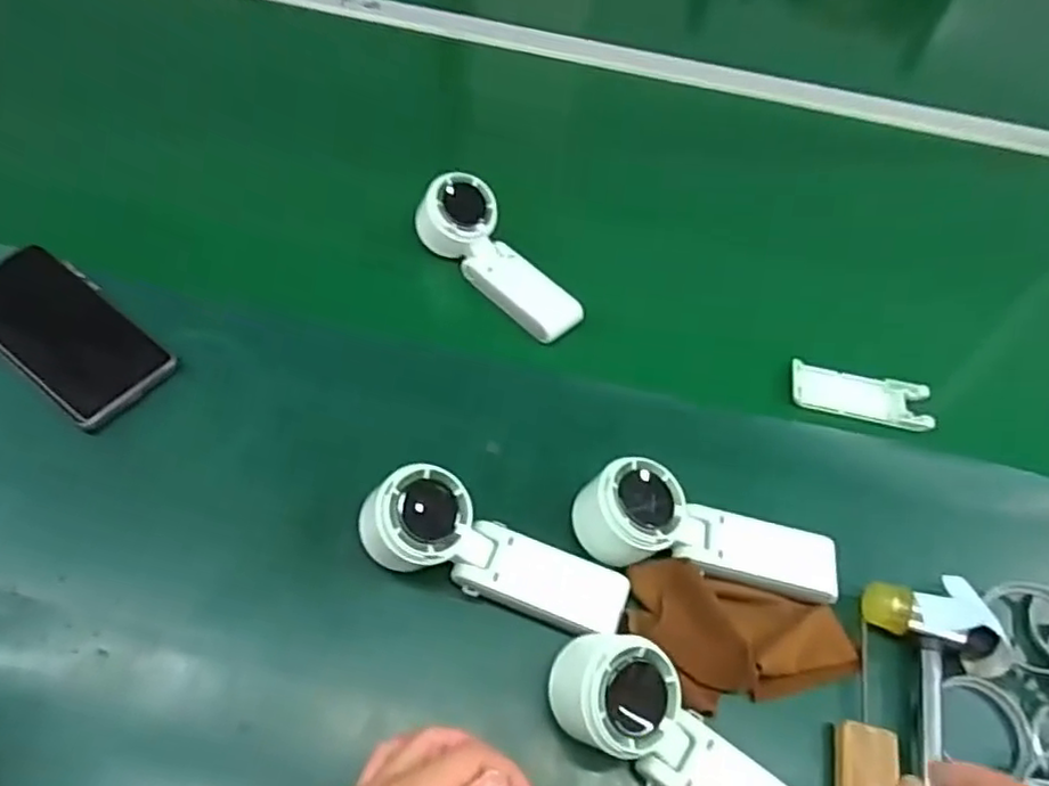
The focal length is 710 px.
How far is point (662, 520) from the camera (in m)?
0.415
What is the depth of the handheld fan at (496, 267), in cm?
58.4
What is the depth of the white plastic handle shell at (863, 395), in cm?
55.3
